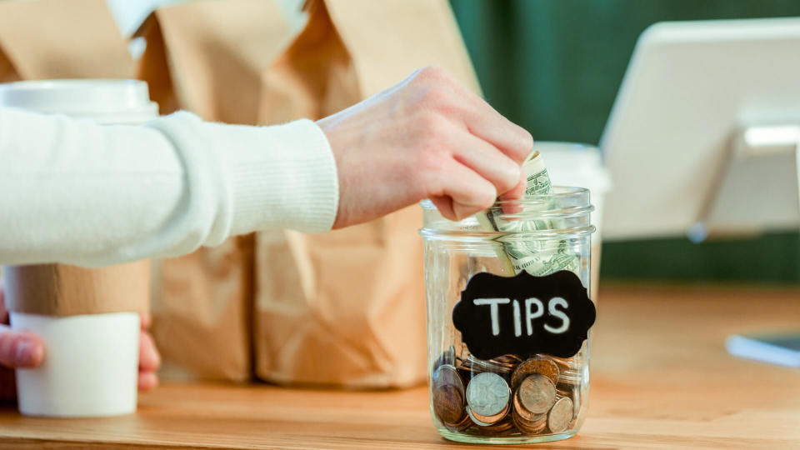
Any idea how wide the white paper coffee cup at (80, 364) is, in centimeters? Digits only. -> 7.7
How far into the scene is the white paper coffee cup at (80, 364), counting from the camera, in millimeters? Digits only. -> 940
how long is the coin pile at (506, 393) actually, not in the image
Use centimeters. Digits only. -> 7.8
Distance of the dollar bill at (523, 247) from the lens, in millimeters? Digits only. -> 840
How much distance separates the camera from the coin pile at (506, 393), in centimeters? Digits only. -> 81.8
